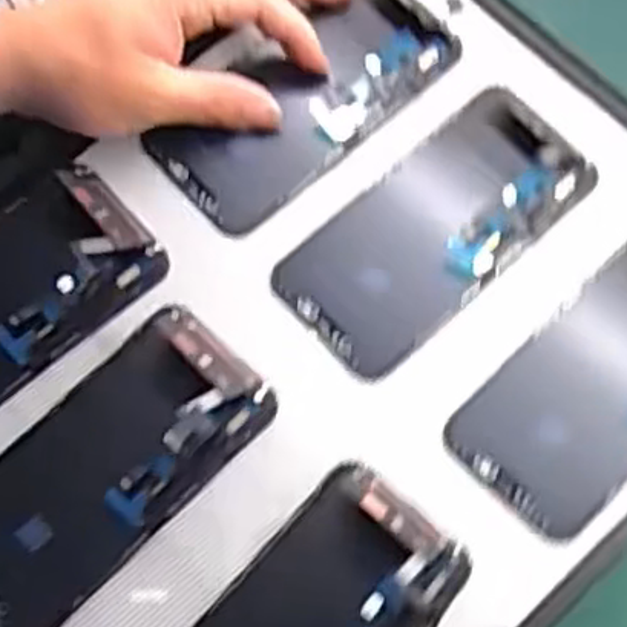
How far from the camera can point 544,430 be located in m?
0.419

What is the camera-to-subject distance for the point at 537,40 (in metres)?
0.477

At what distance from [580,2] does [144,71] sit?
0.392m

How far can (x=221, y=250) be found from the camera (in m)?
0.459

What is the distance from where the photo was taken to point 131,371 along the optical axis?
43.6 cm

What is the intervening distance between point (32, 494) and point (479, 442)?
7.49 inches

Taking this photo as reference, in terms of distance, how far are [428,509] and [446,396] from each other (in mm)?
51

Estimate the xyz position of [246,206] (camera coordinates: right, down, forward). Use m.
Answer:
(-0.030, -0.048, 0.464)

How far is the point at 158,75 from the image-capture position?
44.8 centimetres

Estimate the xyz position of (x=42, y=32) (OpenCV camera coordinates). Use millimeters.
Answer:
(-113, -115, 435)

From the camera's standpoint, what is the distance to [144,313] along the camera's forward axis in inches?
17.54

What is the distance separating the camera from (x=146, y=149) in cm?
47.4

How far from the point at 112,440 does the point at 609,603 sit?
31.1 centimetres

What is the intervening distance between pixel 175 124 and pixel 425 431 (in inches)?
7.02

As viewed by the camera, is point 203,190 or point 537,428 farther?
point 203,190

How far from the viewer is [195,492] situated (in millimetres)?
418

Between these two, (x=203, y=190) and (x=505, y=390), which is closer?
(x=505, y=390)

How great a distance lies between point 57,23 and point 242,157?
0.097 meters

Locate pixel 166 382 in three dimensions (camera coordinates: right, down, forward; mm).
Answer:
(-63, 30, 432)

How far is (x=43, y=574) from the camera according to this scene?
0.408 m
